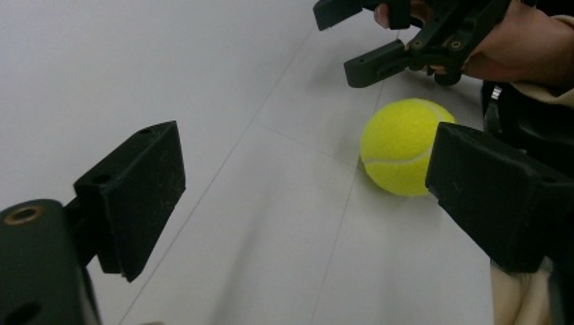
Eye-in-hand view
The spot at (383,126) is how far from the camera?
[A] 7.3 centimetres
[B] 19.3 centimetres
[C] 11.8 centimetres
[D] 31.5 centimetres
B

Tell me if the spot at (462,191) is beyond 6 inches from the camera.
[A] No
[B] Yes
A

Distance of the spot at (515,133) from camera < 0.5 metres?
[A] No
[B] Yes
B

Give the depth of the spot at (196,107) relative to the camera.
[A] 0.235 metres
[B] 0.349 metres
A

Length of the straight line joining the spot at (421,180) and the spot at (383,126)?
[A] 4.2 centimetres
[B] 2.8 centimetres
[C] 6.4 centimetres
A

